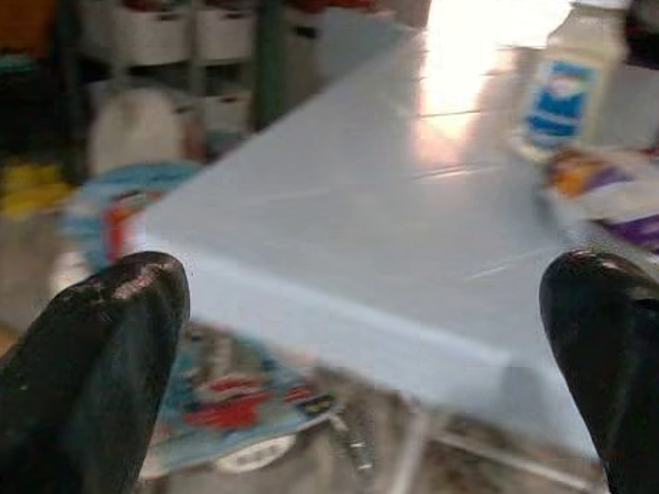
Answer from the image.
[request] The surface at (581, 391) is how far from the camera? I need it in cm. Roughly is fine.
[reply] About 9 cm.
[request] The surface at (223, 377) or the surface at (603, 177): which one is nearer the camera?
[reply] The surface at (603, 177).
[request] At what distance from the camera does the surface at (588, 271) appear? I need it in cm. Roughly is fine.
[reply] About 9 cm.
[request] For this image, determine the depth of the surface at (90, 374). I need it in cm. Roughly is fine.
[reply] About 6 cm.
